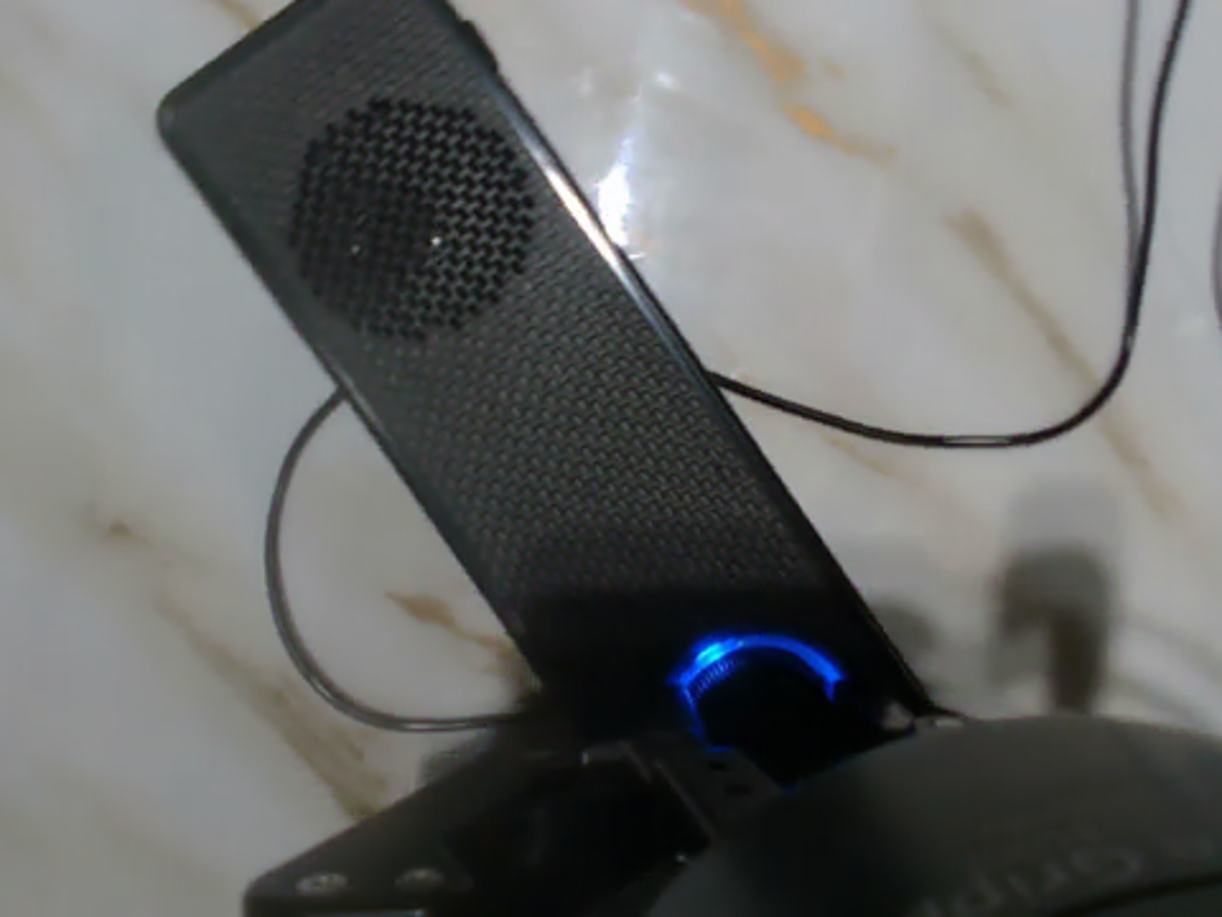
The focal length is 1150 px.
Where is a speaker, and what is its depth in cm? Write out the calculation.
Location: (362, 151)
Edges: (414, 491), (667, 318)
Size in pixels = √((667 - 414)² + (491 - 318)²) = 306 px
Actual size ≈ 6.8 cm
Distance = focal length × actual size / size in pixels = 1150 × 6.8 / 306 = 25.6 cm
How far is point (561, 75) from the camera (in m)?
0.266
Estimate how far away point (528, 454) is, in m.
0.253
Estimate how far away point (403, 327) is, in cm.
25.3
